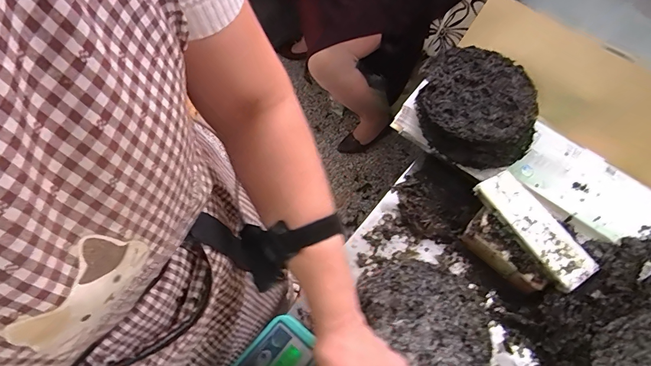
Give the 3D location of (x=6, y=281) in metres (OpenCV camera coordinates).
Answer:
(-0.126, 0.039, 0.154)

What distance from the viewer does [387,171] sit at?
4.612ft

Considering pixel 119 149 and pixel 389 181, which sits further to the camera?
pixel 389 181

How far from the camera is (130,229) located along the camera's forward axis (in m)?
0.200

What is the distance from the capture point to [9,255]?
0.492ft

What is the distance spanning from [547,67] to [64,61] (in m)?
0.826

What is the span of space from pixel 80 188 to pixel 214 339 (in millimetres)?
357

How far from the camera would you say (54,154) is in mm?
164

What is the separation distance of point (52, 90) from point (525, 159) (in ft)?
2.295

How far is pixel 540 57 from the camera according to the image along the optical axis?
2.482 feet

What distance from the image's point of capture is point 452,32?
1047mm

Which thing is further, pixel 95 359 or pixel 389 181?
pixel 389 181

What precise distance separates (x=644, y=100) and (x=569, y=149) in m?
0.140

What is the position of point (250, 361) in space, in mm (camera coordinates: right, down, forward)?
(-94, 223, 489)

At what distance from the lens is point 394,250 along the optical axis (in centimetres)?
67.9

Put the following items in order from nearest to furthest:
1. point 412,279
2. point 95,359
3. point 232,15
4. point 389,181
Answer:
point 232,15 → point 95,359 → point 412,279 → point 389,181

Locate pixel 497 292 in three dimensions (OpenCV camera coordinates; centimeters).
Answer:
(28.3, 18.1, 64.5)

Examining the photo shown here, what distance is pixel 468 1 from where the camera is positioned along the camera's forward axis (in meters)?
1.047

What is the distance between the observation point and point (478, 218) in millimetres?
648

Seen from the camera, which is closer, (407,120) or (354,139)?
(407,120)

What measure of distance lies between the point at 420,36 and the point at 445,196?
54.9cm

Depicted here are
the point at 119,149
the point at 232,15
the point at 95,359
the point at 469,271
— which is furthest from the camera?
the point at 469,271

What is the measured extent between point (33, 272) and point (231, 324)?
1.164 feet
